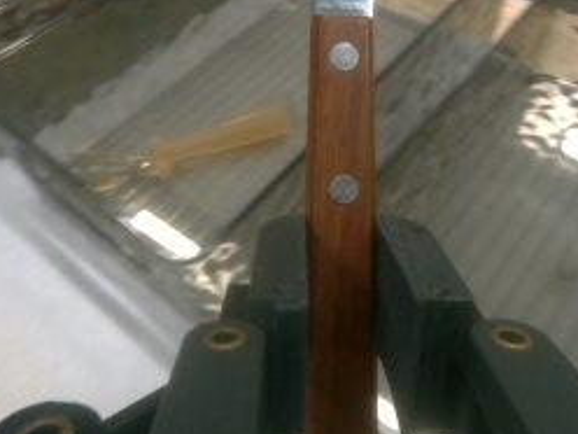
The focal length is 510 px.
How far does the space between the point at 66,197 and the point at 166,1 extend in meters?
0.131

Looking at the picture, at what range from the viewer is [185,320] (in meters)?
0.237

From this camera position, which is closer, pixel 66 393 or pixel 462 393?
pixel 462 393

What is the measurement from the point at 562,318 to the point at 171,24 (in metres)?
0.264

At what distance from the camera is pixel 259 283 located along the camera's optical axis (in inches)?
2.94

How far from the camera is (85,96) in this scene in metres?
0.282

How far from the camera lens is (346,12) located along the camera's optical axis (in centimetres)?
9.2

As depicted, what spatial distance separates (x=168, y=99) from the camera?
321 millimetres

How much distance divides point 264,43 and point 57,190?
175 millimetres

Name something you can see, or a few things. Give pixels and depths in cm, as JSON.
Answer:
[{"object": "brown wooden handle", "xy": [339, 234], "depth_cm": 8.7}]

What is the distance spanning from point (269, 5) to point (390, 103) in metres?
0.179

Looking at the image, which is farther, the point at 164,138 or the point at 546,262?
the point at 164,138

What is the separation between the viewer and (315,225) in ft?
0.289

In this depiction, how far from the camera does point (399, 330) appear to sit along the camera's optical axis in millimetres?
77

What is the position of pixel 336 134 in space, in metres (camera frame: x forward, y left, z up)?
(0.088, -0.008, 0.014)

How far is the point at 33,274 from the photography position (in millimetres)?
257

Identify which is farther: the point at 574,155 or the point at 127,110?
the point at 127,110

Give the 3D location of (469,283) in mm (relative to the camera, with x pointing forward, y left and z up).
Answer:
(236, -85, -31)
